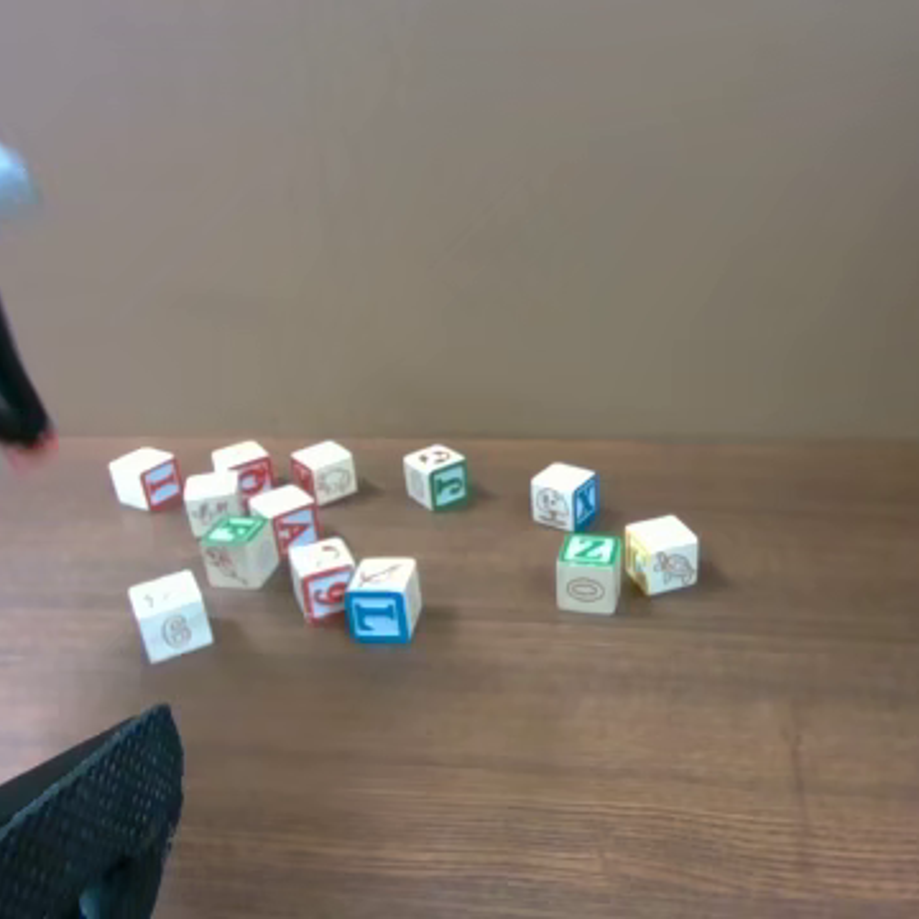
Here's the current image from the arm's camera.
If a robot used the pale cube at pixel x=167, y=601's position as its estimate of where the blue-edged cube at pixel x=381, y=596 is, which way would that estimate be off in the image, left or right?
Left.
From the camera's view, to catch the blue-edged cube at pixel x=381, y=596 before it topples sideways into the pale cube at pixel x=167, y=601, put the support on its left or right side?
Left.
